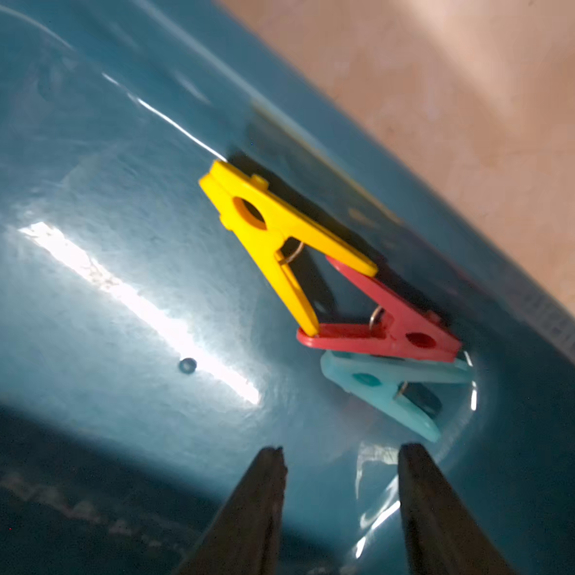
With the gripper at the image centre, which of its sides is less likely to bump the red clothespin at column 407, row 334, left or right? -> Left.
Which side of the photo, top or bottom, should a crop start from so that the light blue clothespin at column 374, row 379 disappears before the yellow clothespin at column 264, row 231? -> Bottom.
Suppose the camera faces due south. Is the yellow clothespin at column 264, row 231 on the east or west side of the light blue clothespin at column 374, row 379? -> East.
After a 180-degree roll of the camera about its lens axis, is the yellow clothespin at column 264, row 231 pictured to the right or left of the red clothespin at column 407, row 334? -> Right.
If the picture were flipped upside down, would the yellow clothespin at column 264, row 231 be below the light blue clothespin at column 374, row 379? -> Yes.
